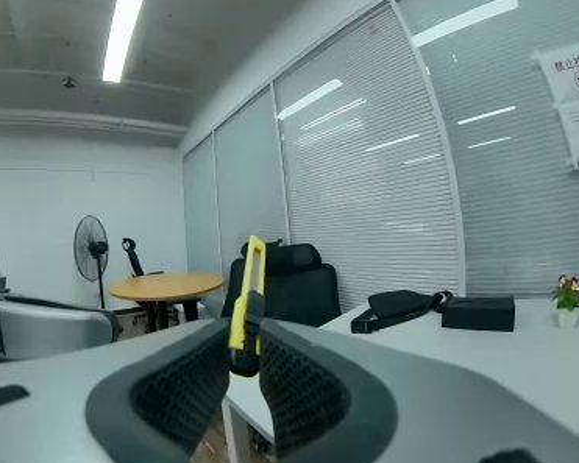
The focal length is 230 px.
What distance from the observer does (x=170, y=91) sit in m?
2.75

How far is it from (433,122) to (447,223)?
461 mm

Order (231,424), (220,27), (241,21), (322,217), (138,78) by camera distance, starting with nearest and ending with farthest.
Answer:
1. (231,424)
2. (322,217)
3. (241,21)
4. (220,27)
5. (138,78)

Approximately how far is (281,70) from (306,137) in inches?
24.37

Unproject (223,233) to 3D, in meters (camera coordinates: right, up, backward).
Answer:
(-0.677, -0.022, -2.376)

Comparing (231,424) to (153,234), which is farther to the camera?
(153,234)

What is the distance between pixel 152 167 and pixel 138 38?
5.920ft

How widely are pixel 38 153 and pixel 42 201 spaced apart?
698 mm

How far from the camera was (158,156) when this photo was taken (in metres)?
3.06

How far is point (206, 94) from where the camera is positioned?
2494 mm

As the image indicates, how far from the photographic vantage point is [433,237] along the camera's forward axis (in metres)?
1.04

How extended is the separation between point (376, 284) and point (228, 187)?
1633mm

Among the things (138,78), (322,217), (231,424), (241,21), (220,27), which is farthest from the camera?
(138,78)

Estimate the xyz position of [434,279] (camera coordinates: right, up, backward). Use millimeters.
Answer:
(676, -230, -1041)

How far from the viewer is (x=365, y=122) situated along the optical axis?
1.21 metres

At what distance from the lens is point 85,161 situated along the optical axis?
238.1 cm

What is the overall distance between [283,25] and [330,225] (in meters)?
1.64

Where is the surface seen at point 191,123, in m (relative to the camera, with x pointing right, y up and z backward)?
(-1.354, 1.518, -2.892)

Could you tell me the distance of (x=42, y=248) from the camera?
79.33 inches

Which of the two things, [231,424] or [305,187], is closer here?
[231,424]

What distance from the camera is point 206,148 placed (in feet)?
8.48

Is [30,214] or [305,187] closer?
[305,187]

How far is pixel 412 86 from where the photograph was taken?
99.5cm
